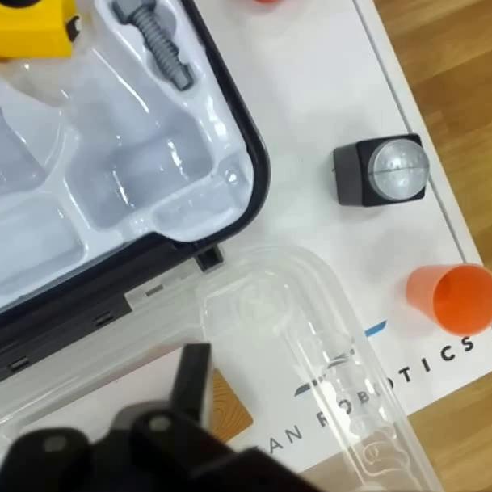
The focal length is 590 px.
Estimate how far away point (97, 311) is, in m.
0.302
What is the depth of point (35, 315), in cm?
31.1
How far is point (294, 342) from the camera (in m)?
0.366
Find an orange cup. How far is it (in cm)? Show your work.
Pixel: (453, 292)
Edge pixels: (454, 265), (454, 334)
Span in the image = 334 - 265 = 69 px
Physical span ≈ 3.9 cm
Distance from the camera = focal length * physical span / span in the image = 590 * 3.9 / 69 = 33.3 cm
